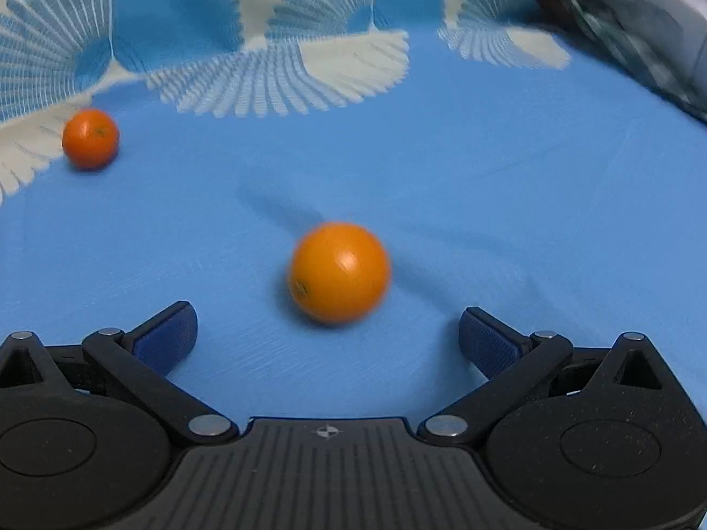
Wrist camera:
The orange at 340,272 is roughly 35 mm across.
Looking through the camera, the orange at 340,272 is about 134 mm away.
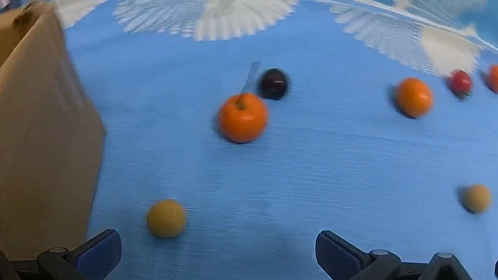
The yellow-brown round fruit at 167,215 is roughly 27 mm across.
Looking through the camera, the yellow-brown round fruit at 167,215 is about 193 mm away.
